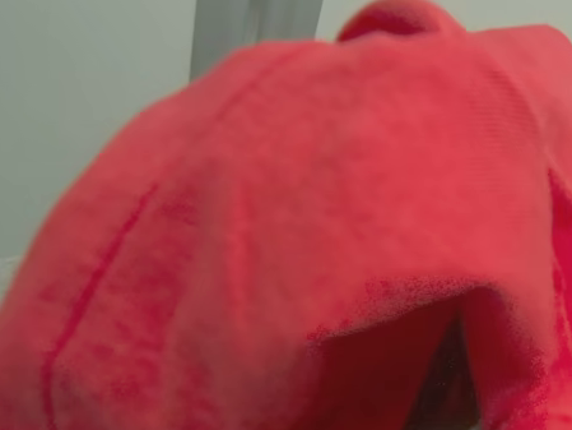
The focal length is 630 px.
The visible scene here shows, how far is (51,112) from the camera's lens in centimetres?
47.5

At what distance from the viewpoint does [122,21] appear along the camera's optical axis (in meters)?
0.446

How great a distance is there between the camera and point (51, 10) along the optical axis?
436 millimetres

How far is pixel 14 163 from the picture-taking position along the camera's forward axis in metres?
0.493

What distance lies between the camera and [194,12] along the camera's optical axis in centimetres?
45.1

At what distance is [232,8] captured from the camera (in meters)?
0.455

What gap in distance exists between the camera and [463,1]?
1.563 feet

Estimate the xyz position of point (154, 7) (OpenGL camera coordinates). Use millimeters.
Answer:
(-78, 130, -445)

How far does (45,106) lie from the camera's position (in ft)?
1.549

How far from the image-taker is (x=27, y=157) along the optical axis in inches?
19.34
